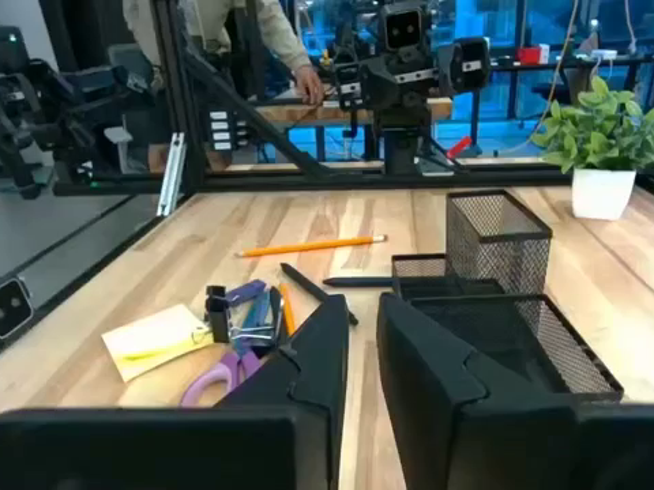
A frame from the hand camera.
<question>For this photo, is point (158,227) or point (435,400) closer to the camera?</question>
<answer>That's point (435,400).</answer>
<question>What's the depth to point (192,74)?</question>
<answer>Somewhere near 72.1 cm.</answer>
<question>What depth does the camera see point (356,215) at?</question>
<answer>About 65.5 cm from the camera.</answer>
